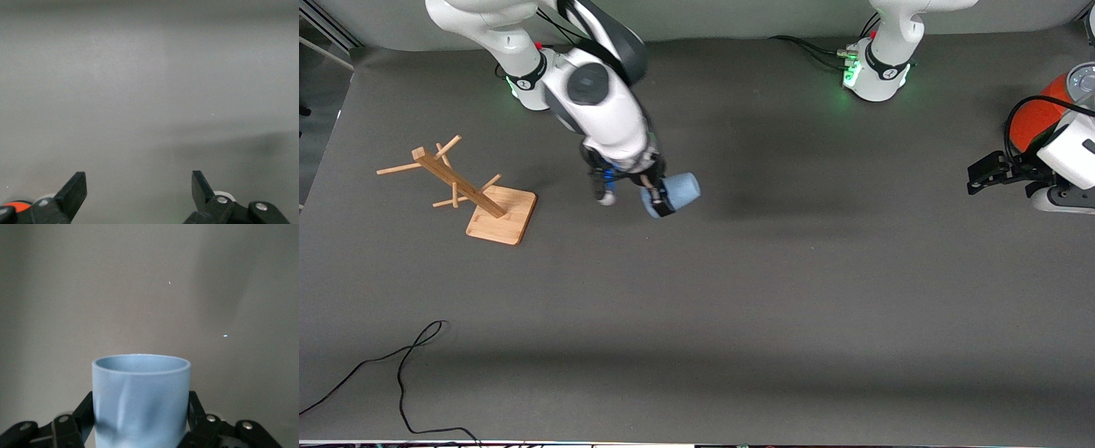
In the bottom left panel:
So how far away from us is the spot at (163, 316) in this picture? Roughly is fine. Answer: Around 382 mm
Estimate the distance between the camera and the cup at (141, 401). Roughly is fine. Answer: Around 134 mm
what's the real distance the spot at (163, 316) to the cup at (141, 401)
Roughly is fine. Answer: Around 266 mm
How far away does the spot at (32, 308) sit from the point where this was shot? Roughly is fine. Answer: Around 408 mm
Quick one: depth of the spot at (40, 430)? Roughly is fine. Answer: Around 107 mm
